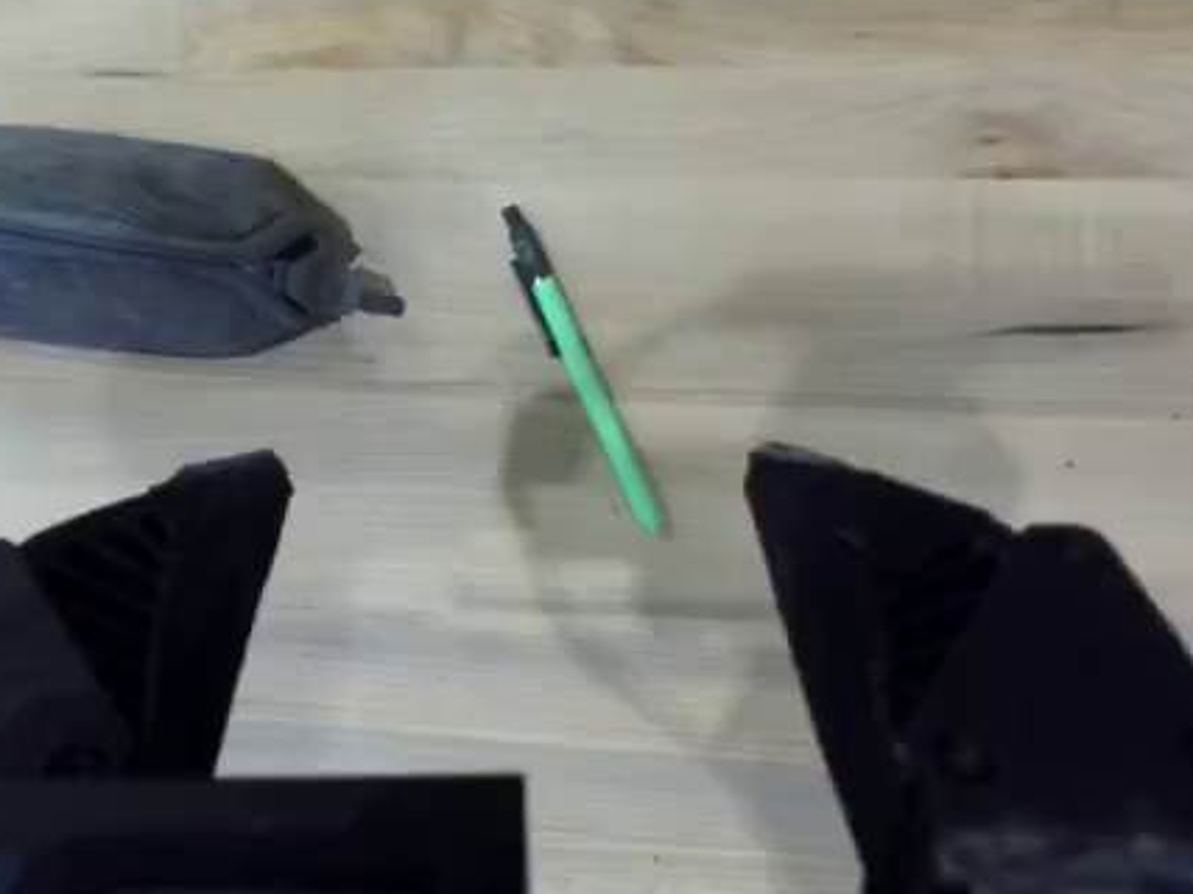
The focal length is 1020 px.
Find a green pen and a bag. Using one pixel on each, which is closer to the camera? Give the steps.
Green pen: at (585, 398), depth ≈ 41.6 cm
Bag: at (23, 236), depth ≈ 36.8 cm
Depths: 36.8 < 41.6
Closer to the camera: bag
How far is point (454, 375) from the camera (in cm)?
43.1
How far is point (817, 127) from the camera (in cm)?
40.6
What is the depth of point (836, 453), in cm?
41.0
